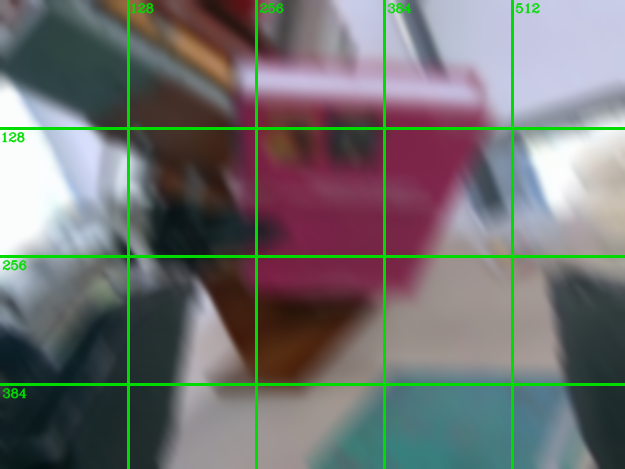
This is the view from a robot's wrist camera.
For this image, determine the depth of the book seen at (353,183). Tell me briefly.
The depth is 38.1 cm.
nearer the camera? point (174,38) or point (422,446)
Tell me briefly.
Closer: point (422,446)
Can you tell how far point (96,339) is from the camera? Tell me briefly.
Approximately 7.0 cm.
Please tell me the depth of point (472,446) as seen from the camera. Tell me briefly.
33.2 cm from the camera.
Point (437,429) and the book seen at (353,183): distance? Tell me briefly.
My estimate is 19.0 cm.
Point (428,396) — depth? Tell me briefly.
Estimated at 40.7 cm.
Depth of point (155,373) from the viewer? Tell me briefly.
Its depth is about 8.0 cm.
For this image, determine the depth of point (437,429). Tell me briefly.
Close to 36.4 cm.
